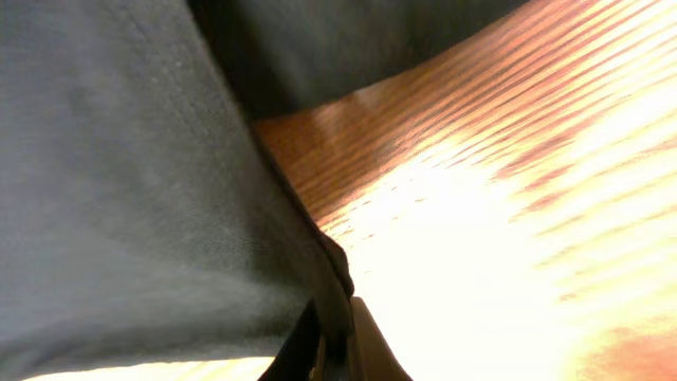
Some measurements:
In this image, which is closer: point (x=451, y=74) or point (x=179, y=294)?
Point (x=451, y=74)
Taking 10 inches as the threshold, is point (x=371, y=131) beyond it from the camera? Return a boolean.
False
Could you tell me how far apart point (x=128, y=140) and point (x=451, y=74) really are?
4.4 inches
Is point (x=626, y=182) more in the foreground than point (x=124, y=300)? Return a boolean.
True
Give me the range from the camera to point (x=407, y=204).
4.7 inches
